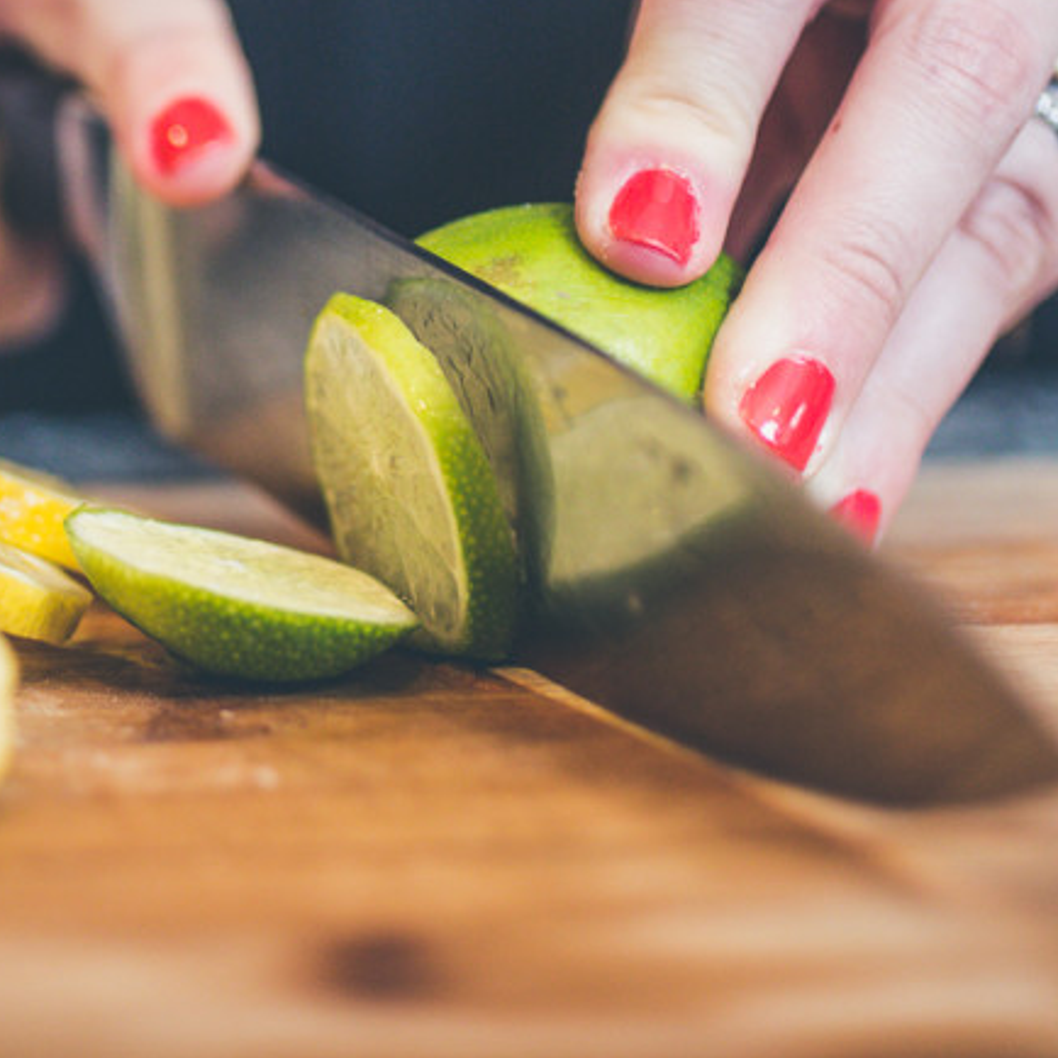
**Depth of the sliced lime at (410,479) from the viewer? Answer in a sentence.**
The photo places the sliced lime at (410,479) at a depth of 256 mm.

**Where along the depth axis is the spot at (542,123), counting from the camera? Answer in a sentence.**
From the lens, the spot at (542,123) is about 442 mm away.

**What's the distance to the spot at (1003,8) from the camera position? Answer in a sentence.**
From the lens, the spot at (1003,8) is about 268 mm away.

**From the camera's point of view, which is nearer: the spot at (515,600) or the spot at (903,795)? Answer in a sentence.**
Of the spot at (903,795) and the spot at (515,600), the one nearer the lens is the spot at (903,795).

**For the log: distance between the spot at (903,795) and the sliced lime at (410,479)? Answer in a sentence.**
The spot at (903,795) and the sliced lime at (410,479) sit about 73 mm from each other.

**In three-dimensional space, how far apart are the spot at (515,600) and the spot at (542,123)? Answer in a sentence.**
The 3D distance between the spot at (515,600) and the spot at (542,123) comes to 198 mm.

